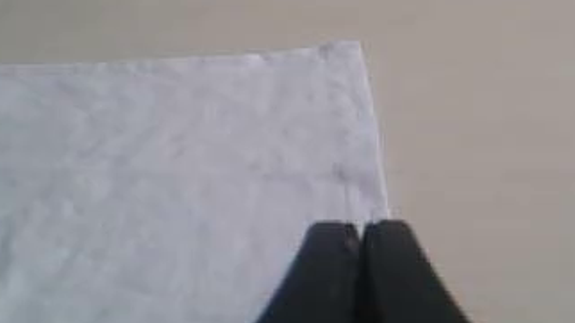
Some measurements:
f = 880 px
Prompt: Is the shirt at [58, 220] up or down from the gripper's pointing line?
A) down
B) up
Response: A) down

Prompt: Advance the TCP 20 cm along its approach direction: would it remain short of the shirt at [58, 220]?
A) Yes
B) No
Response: A) Yes

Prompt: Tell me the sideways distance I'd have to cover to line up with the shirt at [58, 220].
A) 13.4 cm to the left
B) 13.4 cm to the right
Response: A) 13.4 cm to the left

